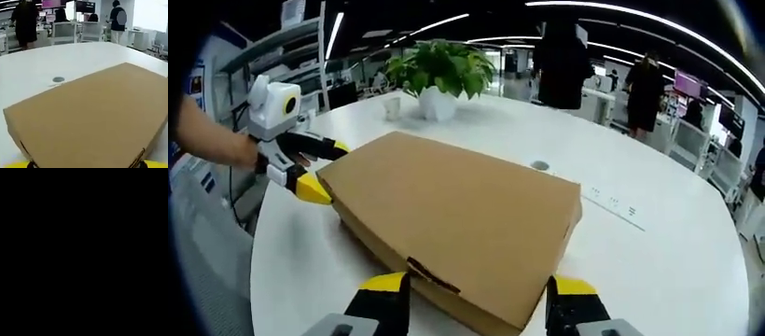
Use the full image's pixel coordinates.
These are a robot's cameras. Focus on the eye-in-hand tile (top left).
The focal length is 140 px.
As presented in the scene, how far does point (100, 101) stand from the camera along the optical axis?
164 millimetres

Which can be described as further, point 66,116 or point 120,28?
point 120,28

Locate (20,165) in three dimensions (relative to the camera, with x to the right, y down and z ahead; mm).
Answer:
(-52, 63, 85)

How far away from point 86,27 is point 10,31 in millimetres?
1714

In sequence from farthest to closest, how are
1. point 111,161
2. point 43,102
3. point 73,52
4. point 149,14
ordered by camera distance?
point 149,14, point 73,52, point 43,102, point 111,161

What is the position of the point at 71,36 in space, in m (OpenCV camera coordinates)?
(-0.246, -0.931, 2.553)

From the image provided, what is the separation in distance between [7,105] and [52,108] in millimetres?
227

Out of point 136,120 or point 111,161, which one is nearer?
point 111,161

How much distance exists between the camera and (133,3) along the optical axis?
4.819 metres

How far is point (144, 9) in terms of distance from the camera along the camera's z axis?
14.765 ft

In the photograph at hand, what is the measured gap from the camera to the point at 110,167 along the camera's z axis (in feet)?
0.295

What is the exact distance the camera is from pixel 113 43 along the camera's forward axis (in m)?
1.082

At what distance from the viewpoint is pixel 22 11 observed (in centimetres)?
210.1

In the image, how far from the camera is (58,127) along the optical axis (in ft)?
0.411

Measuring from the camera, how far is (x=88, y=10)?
3482mm

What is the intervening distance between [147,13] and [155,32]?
101.7 centimetres
